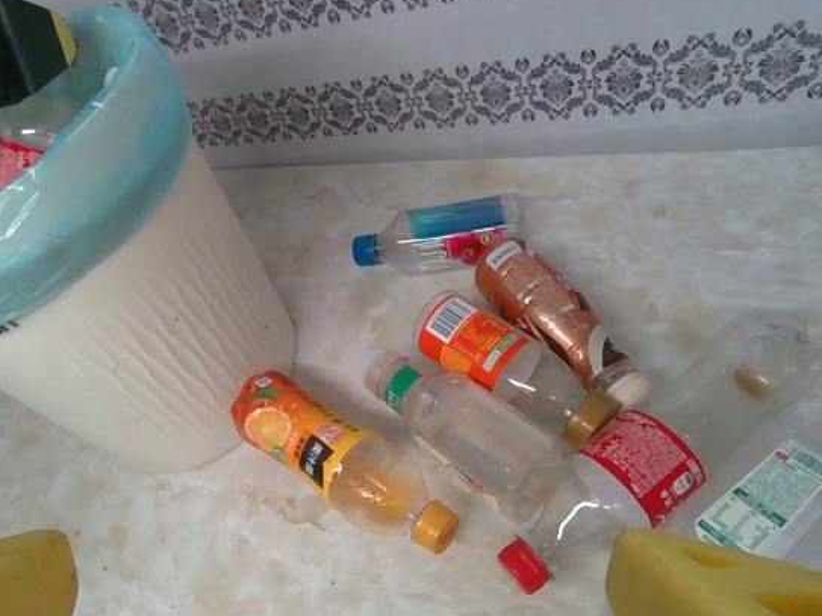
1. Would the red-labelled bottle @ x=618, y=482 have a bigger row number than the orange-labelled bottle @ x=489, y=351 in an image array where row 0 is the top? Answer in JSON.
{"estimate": "yes"}
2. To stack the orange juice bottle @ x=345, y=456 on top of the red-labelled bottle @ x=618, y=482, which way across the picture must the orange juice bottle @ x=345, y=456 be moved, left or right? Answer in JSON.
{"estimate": "right"}
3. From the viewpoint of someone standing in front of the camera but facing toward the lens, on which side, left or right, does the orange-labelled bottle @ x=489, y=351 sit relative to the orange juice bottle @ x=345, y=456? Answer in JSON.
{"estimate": "left"}
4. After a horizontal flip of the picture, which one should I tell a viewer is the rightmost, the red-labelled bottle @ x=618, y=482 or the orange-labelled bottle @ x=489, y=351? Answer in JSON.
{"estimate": "the orange-labelled bottle"}
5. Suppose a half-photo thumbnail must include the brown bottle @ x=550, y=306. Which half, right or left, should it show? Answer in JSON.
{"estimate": "right"}
